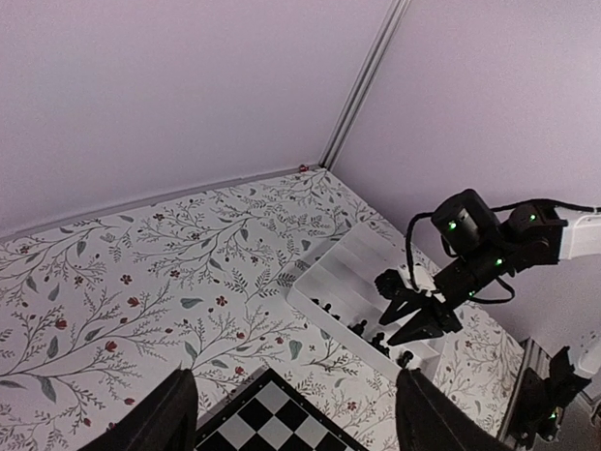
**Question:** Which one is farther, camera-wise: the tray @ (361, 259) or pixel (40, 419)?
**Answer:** tray @ (361, 259)

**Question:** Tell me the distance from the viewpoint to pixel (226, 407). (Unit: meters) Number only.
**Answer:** 0.330

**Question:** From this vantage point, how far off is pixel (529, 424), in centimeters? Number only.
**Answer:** 43.9

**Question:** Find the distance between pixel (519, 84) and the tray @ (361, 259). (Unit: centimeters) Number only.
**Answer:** 50.7

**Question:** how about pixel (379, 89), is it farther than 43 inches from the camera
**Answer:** No.

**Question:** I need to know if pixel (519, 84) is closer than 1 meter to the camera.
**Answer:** Yes.

